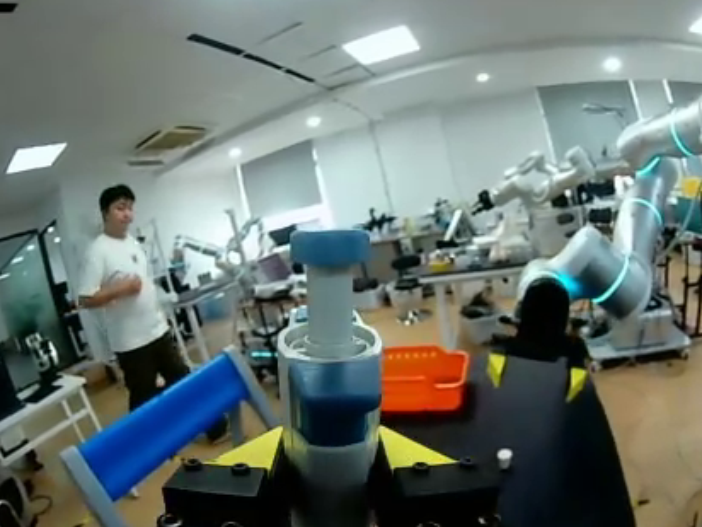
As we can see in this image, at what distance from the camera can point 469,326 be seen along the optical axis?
8.383 feet

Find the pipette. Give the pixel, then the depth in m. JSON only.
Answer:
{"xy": [331, 432], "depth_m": 0.080}

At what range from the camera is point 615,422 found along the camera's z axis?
130.6cm

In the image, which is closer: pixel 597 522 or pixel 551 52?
pixel 597 522

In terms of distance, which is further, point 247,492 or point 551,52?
point 551,52

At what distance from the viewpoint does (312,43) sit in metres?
2.584

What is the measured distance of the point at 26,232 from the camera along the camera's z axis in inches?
151.33

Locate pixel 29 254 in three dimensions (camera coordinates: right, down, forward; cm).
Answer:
(-487.0, -27.3, 391.4)

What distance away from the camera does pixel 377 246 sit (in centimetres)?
429.5

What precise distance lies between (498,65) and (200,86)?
3.167 m

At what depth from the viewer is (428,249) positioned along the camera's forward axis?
13.611 feet

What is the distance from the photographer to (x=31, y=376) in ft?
11.849

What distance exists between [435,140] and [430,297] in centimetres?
240.9

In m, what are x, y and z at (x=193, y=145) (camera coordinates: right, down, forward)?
(-2.107, -1.645, 4.424)

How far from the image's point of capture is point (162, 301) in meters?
2.790

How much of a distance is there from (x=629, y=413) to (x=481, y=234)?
167.8cm

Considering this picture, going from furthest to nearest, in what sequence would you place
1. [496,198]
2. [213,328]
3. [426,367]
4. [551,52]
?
1. [213,328]
2. [551,52]
3. [496,198]
4. [426,367]

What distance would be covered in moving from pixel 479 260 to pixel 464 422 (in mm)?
1488
